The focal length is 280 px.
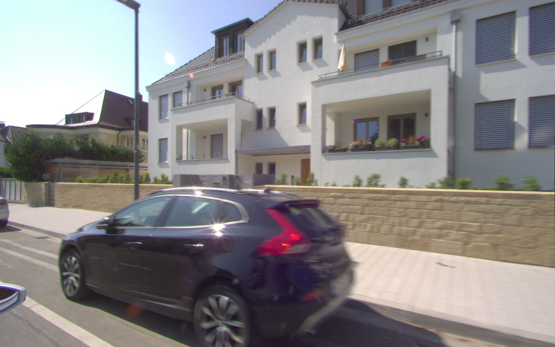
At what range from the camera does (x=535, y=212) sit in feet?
16.5

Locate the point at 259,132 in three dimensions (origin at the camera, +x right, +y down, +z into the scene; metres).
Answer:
(-1.00, -2.43, 15.58)

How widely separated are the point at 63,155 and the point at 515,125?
25119mm

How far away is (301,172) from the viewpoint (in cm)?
1427

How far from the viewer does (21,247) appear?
673 centimetres

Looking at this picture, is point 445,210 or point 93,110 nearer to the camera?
point 445,210

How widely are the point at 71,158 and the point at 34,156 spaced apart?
2209 millimetres

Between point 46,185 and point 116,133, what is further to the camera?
point 116,133

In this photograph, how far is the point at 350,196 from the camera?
22.4 ft

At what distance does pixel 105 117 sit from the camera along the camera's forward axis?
1259 inches

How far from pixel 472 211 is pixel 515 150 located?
6.34 meters

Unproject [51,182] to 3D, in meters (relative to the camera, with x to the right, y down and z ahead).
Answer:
(-12.90, 0.22, 16.17)

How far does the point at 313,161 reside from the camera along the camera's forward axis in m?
12.2

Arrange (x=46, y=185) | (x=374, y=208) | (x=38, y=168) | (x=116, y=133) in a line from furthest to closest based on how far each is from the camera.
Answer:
(x=116, y=133)
(x=38, y=168)
(x=46, y=185)
(x=374, y=208)

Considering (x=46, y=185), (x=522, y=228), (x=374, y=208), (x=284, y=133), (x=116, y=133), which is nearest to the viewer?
(x=522, y=228)

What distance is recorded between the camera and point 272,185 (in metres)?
8.47

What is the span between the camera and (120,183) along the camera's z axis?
12.3m

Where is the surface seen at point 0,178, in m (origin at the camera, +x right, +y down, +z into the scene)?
(-20.82, 0.00, 21.29)

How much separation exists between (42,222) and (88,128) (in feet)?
84.3

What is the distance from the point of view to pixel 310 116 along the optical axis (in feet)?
45.8

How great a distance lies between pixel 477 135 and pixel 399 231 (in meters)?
6.87

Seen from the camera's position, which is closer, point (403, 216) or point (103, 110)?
point (403, 216)

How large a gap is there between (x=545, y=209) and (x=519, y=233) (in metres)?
0.55
